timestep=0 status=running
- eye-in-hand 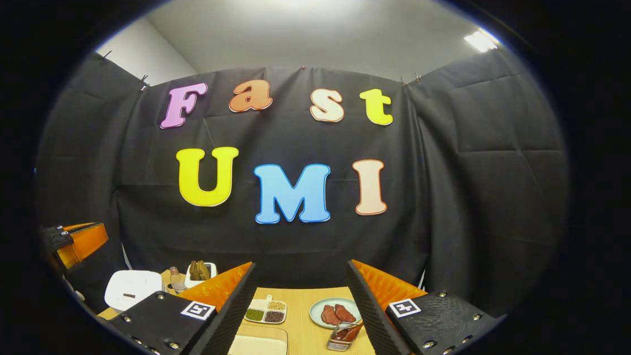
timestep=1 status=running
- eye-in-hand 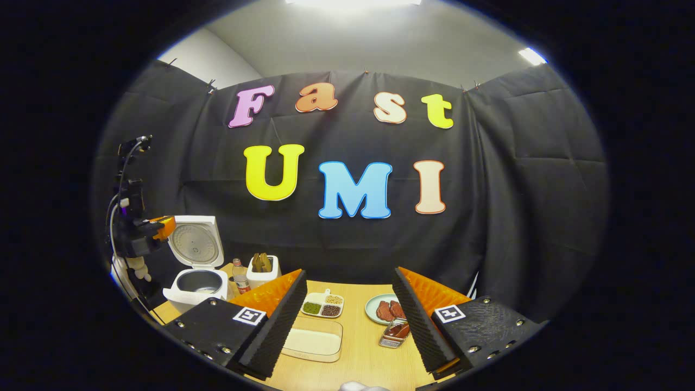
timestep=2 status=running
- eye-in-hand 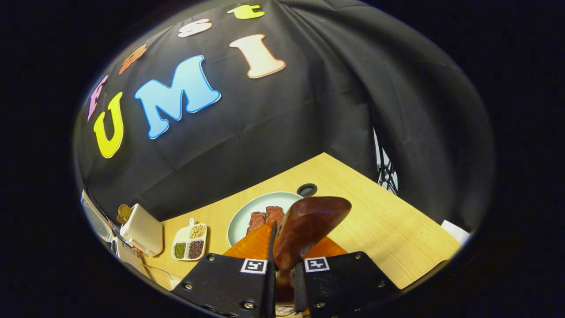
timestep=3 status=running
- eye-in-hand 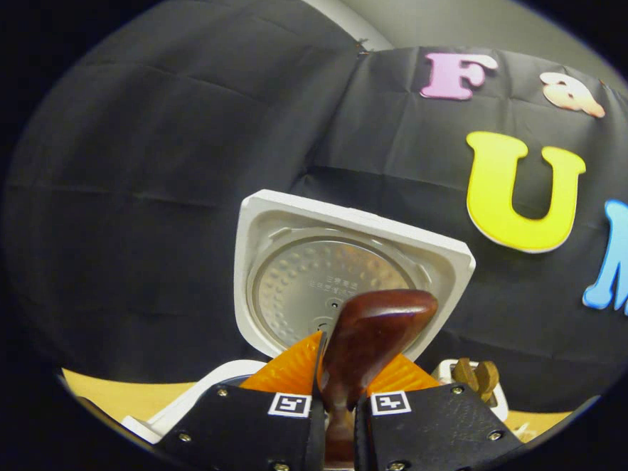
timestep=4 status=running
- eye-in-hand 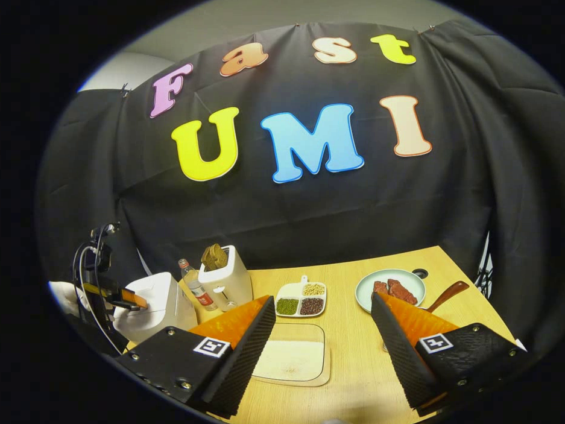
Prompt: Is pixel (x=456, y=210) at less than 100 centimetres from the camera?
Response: yes

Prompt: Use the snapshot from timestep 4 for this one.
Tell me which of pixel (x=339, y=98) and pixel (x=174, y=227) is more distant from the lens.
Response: pixel (x=174, y=227)

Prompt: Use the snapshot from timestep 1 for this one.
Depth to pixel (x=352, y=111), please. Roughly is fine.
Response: about 82 centimetres

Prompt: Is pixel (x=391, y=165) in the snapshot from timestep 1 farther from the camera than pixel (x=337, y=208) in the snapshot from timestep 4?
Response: yes

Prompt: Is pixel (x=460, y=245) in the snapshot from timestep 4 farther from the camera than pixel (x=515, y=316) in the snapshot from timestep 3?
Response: yes

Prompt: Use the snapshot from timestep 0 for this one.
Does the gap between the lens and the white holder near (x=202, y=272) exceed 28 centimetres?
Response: yes

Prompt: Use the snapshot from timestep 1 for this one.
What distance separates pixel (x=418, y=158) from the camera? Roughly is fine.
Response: about 84 centimetres

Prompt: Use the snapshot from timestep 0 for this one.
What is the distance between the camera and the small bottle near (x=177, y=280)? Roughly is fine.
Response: about 39 centimetres

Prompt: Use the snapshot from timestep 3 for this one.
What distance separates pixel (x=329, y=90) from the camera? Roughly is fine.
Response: about 70 centimetres

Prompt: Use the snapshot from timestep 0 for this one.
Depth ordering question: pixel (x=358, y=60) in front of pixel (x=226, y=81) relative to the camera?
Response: no

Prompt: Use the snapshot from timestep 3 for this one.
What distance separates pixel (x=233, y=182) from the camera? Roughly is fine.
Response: about 66 centimetres

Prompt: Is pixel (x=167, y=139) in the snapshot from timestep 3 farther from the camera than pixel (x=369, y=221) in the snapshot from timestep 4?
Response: no

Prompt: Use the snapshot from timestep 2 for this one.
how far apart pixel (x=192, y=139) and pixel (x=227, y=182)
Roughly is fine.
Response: about 24 centimetres

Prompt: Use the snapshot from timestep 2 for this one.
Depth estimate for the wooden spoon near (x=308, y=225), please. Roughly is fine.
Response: about 6 centimetres

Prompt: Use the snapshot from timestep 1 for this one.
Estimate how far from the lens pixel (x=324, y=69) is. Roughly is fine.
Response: about 90 centimetres

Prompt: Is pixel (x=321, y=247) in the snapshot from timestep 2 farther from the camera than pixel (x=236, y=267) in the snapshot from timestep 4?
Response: no

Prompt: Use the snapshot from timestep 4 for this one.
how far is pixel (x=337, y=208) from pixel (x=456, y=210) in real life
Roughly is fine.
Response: about 53 centimetres

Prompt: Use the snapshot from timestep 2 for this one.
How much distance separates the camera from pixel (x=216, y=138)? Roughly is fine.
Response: about 47 centimetres

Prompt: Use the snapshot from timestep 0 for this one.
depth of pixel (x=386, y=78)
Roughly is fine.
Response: about 109 centimetres

